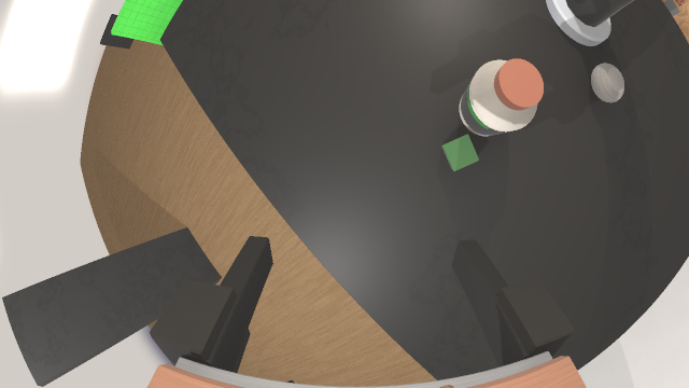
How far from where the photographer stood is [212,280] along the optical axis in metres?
1.544

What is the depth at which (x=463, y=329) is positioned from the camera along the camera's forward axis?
25.5cm

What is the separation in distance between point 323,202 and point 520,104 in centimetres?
22.5

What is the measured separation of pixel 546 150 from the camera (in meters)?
0.194

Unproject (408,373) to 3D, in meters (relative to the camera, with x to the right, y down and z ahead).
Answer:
(0.407, 1.139, 1.253)

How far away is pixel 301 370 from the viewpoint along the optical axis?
155.3 centimetres

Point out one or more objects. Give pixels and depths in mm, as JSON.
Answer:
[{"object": "bottle", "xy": [501, 97], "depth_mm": 120}, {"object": "cube", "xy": [460, 152], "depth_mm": 205}, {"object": "ball", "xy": [601, 86], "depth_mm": 134}]

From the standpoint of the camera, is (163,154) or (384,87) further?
(163,154)

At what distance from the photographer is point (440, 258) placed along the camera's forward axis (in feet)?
0.828

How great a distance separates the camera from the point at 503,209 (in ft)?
0.725

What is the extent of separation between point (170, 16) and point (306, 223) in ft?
1.693

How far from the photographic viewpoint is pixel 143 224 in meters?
1.999

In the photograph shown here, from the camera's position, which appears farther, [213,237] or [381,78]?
[213,237]

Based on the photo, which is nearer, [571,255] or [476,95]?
[476,95]

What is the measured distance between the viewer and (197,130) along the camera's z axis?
4.811 feet

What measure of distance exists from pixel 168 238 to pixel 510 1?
79.93 inches

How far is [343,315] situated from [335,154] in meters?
1.283

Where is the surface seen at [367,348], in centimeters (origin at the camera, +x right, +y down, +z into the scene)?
(14.2, 94.6, 131.1)
